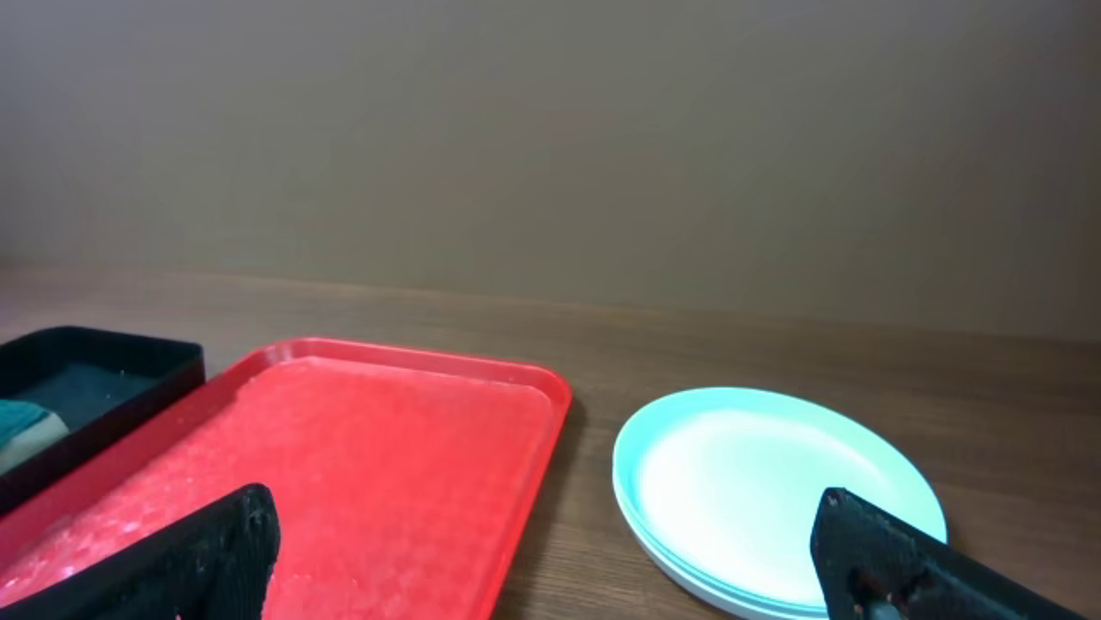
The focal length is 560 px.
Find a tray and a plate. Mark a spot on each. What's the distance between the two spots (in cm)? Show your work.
Tray: pixel (391, 438), depth ≈ 40.9 cm
Plate: pixel (731, 455), depth ≈ 38.0 cm
Gap in the image plane ≈ 24.0 cm
Depth gap = 40.9 - 38.0 = 2.9 cm
Distance = √(gap in the image plane² + depth gap²) = √(24.0² + 2.9²) = 24.2 cm
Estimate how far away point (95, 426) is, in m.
0.372
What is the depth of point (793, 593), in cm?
28.6
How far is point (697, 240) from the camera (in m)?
0.579
